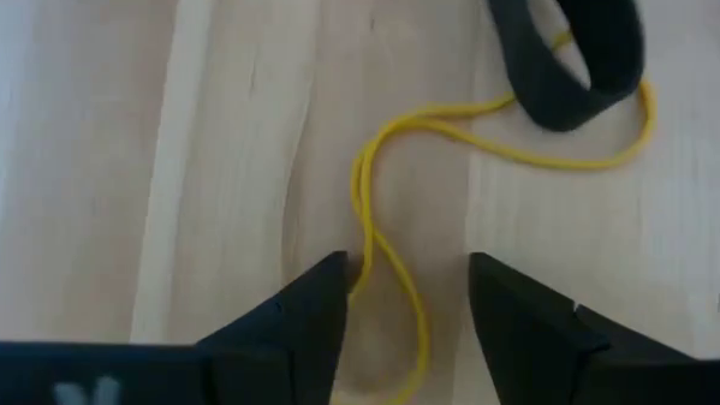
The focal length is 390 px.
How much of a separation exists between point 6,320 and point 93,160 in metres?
0.05

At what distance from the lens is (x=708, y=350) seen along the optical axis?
0.10 metres

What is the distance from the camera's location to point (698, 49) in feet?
0.35

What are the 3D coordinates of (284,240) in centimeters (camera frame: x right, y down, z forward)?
(-2.2, 1.1, 11.1)

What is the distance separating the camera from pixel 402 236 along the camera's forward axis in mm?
108

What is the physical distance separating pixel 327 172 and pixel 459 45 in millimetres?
54

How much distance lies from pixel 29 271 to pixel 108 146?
4.4cm

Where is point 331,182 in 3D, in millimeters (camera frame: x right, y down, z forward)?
(-8, -6, 112)

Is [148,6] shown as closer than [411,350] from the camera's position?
No

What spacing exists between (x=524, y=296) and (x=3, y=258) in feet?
0.49

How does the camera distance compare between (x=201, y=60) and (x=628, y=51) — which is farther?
(x=201, y=60)

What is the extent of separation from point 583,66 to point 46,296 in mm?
171

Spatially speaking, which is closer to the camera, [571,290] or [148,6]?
[571,290]

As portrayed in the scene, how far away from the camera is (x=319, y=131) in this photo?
0.11 metres

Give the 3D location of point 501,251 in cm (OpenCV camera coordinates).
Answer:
(3.9, 1.3, 10.5)

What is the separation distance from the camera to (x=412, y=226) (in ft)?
0.35

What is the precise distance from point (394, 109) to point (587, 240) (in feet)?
0.21

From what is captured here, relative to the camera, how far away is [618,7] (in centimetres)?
9.5

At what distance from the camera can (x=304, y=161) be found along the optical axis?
114mm

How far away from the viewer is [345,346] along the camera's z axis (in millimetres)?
106

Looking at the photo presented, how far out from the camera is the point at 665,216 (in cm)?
10.2
